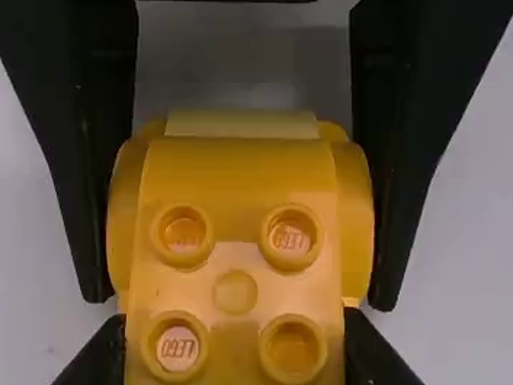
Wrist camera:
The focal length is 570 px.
The up/down offset of the studded yellow block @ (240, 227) from the tool axis, in the gripper frame, is 2.0 cm up.
